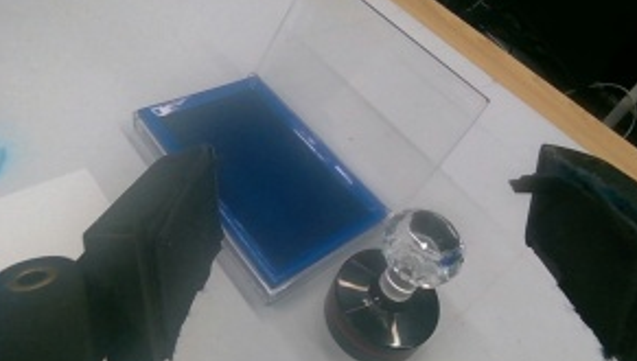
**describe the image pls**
A wrist-camera view of a pale table with an open blue ink pad, a dark round stamp with a clear faceted knob, a bit of white paper and dark gripper fingers at the edges.

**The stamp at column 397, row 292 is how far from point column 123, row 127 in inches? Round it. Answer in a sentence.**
I'd say 7 inches.

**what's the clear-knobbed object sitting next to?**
It's next to the open case with the blue pad.

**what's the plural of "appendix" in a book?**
It's usually "appendices", though "appendixes" is also accepted.

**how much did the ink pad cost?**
Can't tell from a photo.

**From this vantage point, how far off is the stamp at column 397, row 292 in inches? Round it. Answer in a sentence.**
It's 8 inches away.

